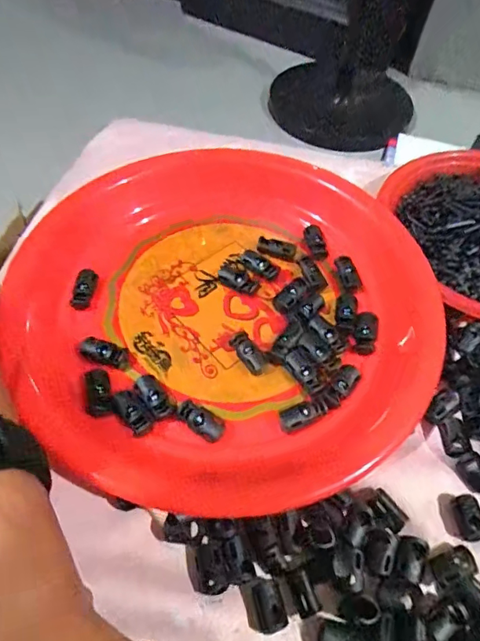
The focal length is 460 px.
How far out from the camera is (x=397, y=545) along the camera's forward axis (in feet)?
0.736

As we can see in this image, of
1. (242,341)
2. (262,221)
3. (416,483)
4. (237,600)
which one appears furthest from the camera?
(262,221)

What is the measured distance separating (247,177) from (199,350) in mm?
141

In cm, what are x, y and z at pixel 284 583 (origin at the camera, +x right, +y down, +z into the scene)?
(2.1, 12.3, 21.9)

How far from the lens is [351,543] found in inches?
8.80

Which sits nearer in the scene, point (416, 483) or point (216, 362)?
point (416, 483)

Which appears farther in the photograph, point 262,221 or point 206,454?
point 262,221

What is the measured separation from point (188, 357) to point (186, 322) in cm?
2.6

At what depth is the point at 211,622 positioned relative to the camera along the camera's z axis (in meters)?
0.208

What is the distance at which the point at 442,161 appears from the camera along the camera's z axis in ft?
1.181

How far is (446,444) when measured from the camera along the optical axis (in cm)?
25.5

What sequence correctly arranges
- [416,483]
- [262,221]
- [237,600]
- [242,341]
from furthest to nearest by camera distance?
[262,221] → [242,341] → [416,483] → [237,600]

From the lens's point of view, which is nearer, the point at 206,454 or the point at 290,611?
the point at 290,611

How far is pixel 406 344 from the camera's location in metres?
0.281

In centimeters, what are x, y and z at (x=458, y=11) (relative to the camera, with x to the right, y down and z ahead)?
(57.0, -80.7, 120.4)

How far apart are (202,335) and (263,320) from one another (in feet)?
0.132

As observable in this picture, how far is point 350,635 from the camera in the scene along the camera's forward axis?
206 millimetres

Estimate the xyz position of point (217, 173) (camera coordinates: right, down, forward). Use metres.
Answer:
(-0.017, -0.111, 0.347)

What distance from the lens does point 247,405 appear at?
266 millimetres

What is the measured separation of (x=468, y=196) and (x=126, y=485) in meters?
0.301

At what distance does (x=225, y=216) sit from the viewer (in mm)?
343

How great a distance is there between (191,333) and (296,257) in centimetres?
9.2

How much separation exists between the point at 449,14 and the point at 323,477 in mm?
1404
